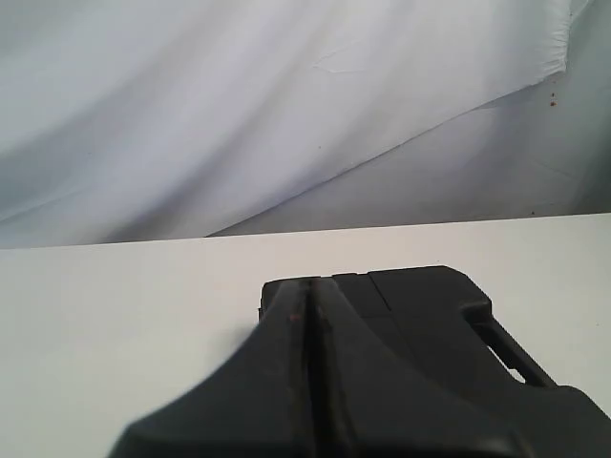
the spot at (129, 385) or the spot at (395, 232) nearer to camera
Answer:
Closer: the spot at (129, 385)
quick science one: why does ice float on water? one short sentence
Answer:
Ice floats because it's less dense than liquid water.
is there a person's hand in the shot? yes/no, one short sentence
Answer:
No, there's no hand in view.
Looking at this photo, what's the depth of the point at pixel (449, 324)?
Answer:
Somewhere near 39.6 cm.
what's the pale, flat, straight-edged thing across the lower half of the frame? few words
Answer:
a white tabletop
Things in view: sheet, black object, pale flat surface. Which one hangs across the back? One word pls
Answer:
Sheet
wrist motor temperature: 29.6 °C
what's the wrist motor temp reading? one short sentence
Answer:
The wrist motor is reading 29.6 °C.
How far are the spot at (395, 232) and the point at pixel (449, 324) from each other?
Answer:
They're about 34.1 cm apart.
